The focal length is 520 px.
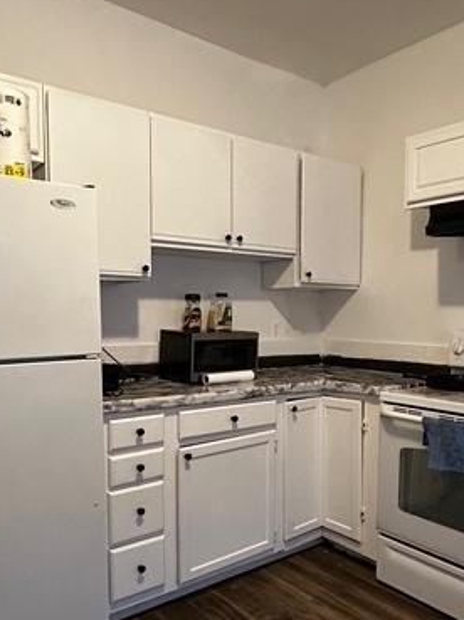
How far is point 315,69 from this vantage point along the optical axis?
10.5 feet

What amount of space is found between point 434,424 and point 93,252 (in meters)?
1.41

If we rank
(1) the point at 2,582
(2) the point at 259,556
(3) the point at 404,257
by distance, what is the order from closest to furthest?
(1) the point at 2,582
(2) the point at 259,556
(3) the point at 404,257

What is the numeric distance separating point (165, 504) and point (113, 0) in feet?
7.50

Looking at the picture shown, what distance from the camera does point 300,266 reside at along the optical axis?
113 inches

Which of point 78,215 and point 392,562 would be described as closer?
point 78,215

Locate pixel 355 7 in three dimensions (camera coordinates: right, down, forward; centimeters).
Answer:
(59, -141, 257)

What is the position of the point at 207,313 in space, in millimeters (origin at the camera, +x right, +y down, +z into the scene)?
(-126, 26, 2829)

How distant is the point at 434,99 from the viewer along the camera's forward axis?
2.77 meters

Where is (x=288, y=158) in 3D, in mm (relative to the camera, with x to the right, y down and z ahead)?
(301, -784, 2813)

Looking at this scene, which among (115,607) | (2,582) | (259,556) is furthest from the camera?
(259,556)

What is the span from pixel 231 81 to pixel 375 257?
1.27 metres

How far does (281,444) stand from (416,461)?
0.61m

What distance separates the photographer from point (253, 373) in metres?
2.46

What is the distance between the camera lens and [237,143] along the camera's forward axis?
263 centimetres

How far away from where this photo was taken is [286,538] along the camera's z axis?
2433 millimetres

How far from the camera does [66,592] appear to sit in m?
1.64

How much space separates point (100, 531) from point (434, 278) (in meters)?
2.03

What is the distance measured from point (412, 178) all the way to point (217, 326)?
47.4 inches

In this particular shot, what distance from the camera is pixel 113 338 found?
2511 mm

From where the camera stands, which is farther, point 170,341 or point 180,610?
point 170,341

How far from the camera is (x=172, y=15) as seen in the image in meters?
2.68

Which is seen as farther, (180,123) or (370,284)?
(370,284)
